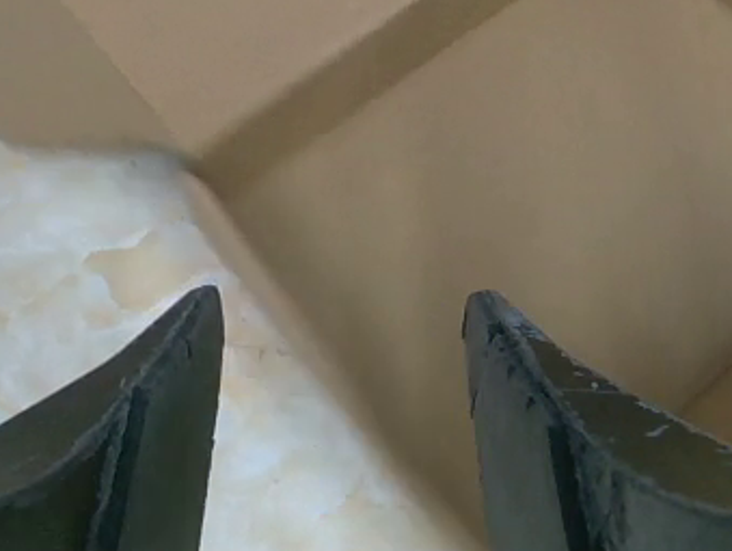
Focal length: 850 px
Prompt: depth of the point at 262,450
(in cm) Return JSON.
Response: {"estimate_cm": 31.9}

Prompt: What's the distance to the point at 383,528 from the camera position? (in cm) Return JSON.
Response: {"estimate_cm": 32.1}

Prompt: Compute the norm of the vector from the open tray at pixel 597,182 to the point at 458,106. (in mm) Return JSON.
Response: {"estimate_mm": 67}

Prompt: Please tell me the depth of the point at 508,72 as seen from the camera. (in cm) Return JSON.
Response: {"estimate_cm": 36.1}

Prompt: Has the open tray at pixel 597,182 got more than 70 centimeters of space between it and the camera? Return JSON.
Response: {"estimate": false}

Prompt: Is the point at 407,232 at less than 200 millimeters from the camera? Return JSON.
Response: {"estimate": false}

